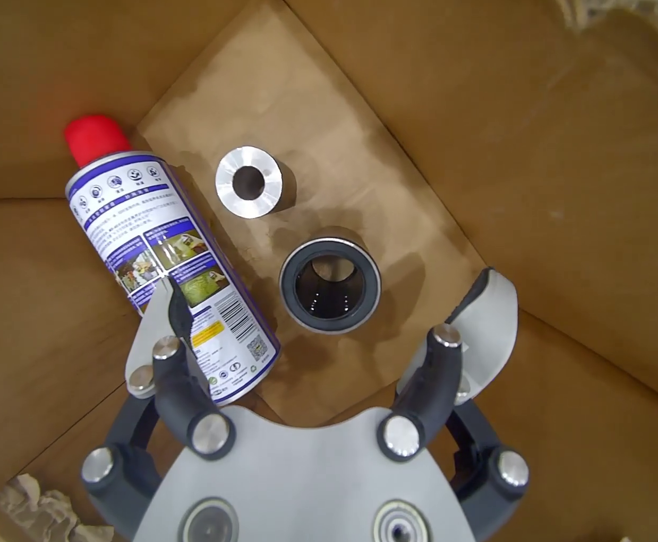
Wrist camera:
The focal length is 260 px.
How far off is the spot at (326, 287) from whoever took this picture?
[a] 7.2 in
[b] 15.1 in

a

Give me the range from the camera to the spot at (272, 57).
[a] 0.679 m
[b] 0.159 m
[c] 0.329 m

b

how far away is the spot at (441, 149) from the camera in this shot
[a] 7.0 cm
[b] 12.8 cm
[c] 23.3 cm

b

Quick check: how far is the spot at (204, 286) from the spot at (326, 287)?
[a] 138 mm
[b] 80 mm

b

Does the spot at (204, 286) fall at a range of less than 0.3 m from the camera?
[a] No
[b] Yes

b

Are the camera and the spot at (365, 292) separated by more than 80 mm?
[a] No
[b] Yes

b

